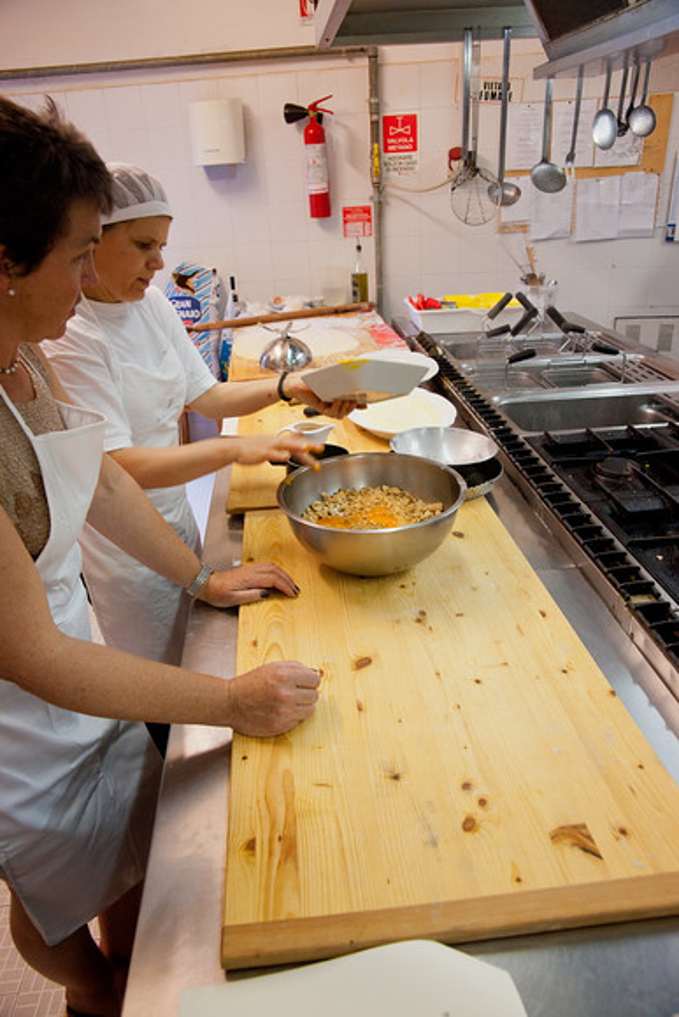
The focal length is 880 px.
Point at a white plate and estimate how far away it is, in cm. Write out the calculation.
Position in the image: (365, 379)
Edges: (307, 383), (423, 376)
Span in the image = √((423 − 307)² + (383 − 376)²) = 116 px
True span ≈ 24.9 cm
Depth = focal length × true span ÷ span in the image = 880 × 24.9 ÷ 116 = 188.9 cm
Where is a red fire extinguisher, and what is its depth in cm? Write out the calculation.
Position in the image: (316, 162)
Edges: (316, 100), (320, 218)
Span in the image = √((320 − 316)² + (218 − 100)²) = 118 px
True span ≈ 47.6 cm
Depth = focal length × true span ÷ span in the image = 880 × 47.6 ÷ 118 = 355.0 cm
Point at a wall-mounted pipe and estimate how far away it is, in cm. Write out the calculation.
Position in the image: (376, 170)
Edges: (372, 48), (379, 307)
Span in the image = √((379 − 372)² + (307 − 48)²) = 259 px
True span ≈ 106.5 cm
Depth = focal length × true span ÷ span in the image = 880 × 106.5 ÷ 259 = 361.9 cm
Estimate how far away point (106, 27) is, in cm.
346.7
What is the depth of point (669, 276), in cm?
385.0
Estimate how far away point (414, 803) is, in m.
1.358
